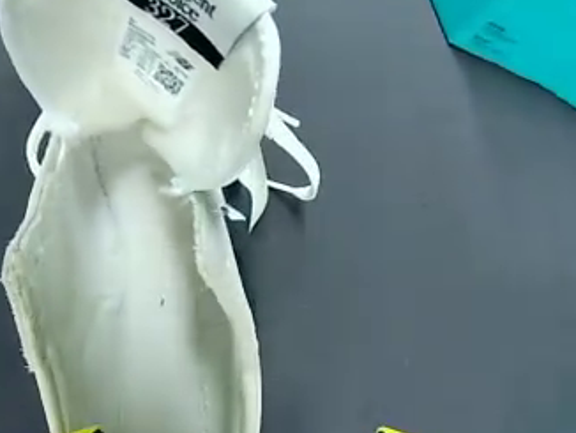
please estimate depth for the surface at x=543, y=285 26.6 cm
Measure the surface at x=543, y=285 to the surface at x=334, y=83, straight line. 23.7 cm
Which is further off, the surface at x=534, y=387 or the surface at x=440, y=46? The surface at x=440, y=46
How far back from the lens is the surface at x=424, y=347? 22.2 cm
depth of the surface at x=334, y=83 25.1 cm
